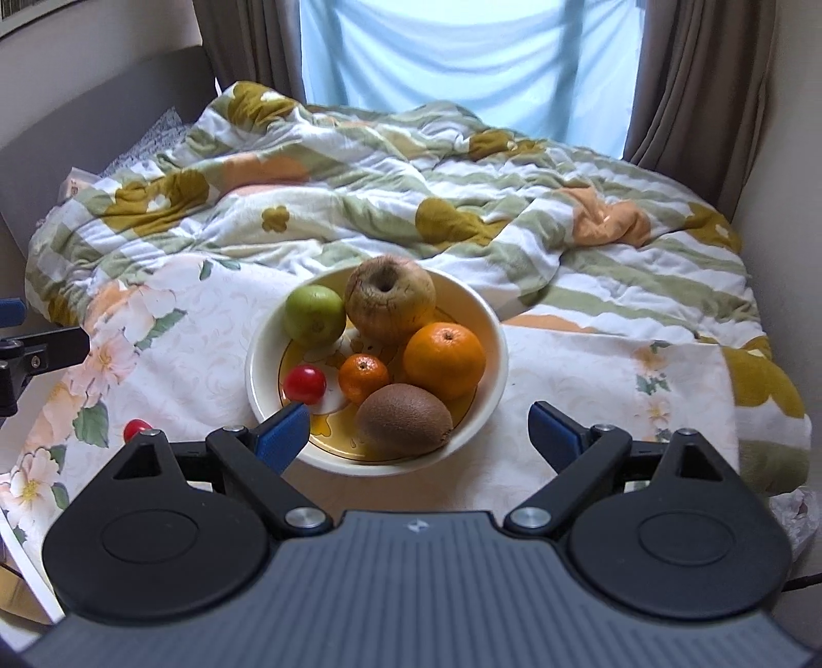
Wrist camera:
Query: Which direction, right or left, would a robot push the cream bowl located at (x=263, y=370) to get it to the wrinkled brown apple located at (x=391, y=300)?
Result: right
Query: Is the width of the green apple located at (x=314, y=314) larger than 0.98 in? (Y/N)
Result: Y.
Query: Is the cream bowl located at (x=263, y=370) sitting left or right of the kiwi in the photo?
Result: left
